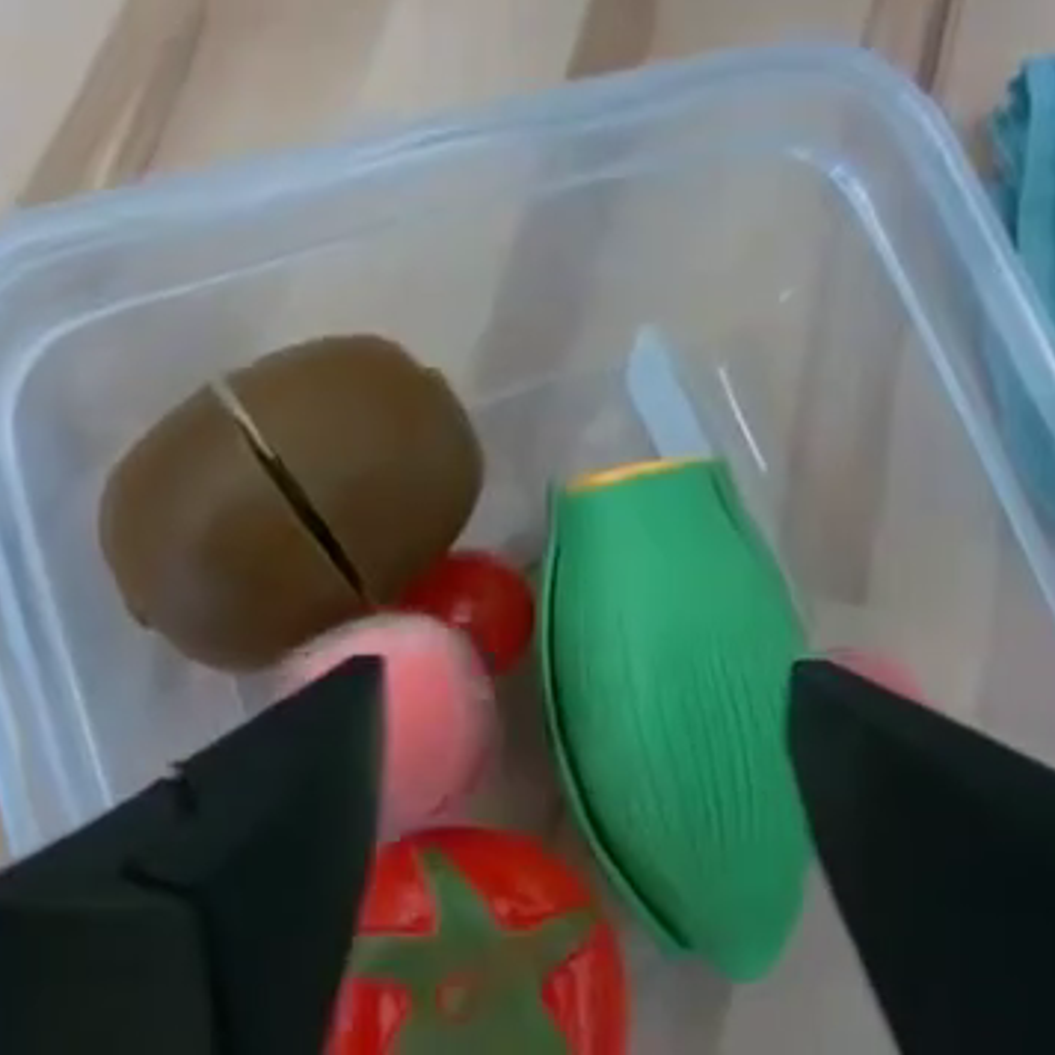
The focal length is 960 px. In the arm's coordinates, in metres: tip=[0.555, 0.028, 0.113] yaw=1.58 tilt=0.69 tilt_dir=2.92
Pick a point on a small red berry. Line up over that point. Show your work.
Small red berry: at (481, 606)
Spot straight below the gripper: (481, 765)
Offset right in the image: about -0.004 m
Offset up in the image: about 0.025 m
Image right, in the arm's axes = (cos(yaw), sin(yaw)) = (cos(1.58), sin(1.58)) = (-0.009, 1.000)
Image up, in the arm's axes = (-sin(yaw), cos(yaw)) = (-1.000, -0.009)
Move = offset right * image right + offset up * image up = -0.004 * (-0.009, 1.000) + 0.025 * (-1.000, -0.009) = (-0.025, -0.004) m
New position = tip + move = (0.555, 0.028) + (-0.025, -0.004) = (0.530, 0.024) m
Length of the move = sqrt((-0.025)^2 + (-0.004)^2) = 0.025 m
Lined up already (within 0.02 m)? 0.025 >= 0.02, so no
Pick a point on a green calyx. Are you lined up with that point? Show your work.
Green calyx: at (469, 937)
Spot straight below the gripper: (481, 765)
Offset right in the image: about -0.007 m
Offset up in the image: about -0.028 m
Image right, in the arm's axes = (cos(yaw), sin(yaw)) = (cos(1.58), sin(1.58)) = (-0.009, 1.000)
Image up, in the arm's axes = (-sin(yaw), cos(yaw)) = (-1.000, -0.009)
Move = offset right * image right + offset up * image up = -0.007 * (-0.009, 1.000) + (-0.028) * (-1.000, -0.009) = (0.028, -0.007) m
New position = tip + move = (0.555, 0.028) + (0.028, -0.007) = (0.583, 0.021) m
Length of the move = sqrt(0.028^2 + (-0.007)^2) = 0.029 m
Lined up (within 0.02 m)? 0.029 >= 0.02, so no
